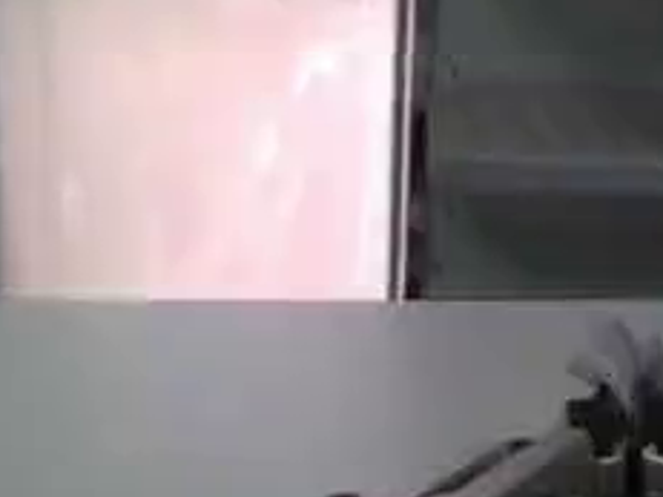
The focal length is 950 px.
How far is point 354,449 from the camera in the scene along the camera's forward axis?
37.6 centimetres

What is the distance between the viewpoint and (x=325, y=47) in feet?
5.016

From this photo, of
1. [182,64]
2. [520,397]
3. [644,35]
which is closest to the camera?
[520,397]

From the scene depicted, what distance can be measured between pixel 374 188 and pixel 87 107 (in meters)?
0.468

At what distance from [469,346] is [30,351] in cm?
19.3

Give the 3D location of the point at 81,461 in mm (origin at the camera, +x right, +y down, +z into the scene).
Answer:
(-86, 76, 380)

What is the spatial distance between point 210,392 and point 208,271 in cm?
126.9

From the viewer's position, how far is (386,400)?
410 millimetres

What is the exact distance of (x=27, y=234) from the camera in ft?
5.620

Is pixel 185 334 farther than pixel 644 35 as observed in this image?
No

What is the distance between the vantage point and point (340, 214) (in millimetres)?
1622

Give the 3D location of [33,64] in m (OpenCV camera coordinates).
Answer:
(-0.453, -0.292, 1.621)

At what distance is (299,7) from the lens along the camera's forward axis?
1518mm

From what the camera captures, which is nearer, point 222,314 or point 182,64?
point 222,314

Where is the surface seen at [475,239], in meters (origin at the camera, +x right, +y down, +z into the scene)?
(0.212, -0.012, 1.396)

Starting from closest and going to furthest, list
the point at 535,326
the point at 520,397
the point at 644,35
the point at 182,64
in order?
the point at 520,397
the point at 535,326
the point at 644,35
the point at 182,64

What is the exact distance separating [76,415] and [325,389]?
9.6cm

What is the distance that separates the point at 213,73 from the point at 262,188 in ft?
0.655

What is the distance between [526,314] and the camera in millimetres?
486

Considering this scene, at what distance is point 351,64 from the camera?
1.535 metres

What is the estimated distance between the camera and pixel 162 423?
0.401 meters

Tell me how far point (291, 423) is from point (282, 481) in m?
0.038

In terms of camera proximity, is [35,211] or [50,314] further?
[35,211]
